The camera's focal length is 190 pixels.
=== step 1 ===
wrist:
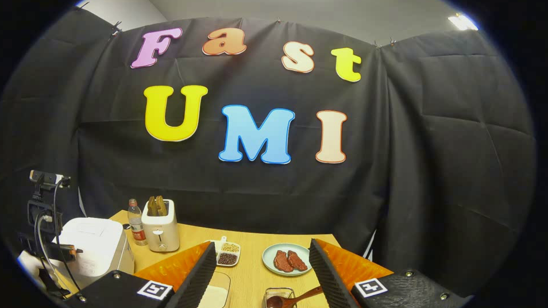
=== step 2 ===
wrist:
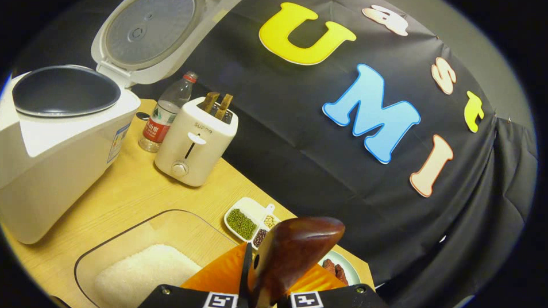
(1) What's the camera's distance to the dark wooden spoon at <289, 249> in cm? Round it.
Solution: about 6 cm
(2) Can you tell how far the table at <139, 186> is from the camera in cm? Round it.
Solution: about 26 cm
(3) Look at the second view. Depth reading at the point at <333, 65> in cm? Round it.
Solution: about 58 cm
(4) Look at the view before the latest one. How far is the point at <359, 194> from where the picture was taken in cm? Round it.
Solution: about 88 cm
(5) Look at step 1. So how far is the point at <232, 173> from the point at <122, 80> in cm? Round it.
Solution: about 86 cm
